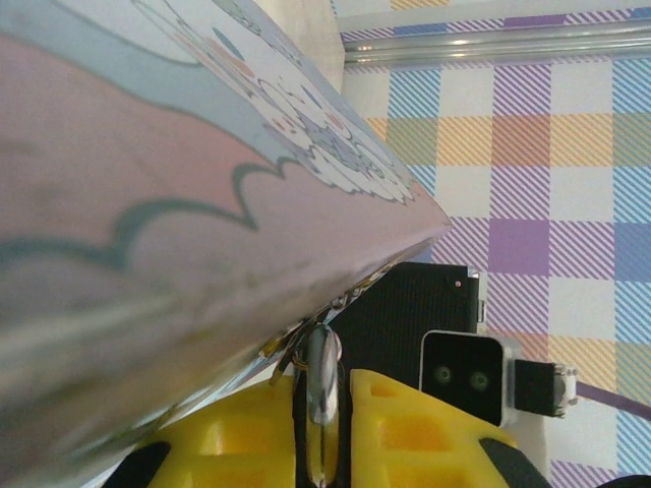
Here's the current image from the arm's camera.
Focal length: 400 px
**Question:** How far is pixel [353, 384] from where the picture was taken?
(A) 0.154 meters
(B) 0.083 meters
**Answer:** B

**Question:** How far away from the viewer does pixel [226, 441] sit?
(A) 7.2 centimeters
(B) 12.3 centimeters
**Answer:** A

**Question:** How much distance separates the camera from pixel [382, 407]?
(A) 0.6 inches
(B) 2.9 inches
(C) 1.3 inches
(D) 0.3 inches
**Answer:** B

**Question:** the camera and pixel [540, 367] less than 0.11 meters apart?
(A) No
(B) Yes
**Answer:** A

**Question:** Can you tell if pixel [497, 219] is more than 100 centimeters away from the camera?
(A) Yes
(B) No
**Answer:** B

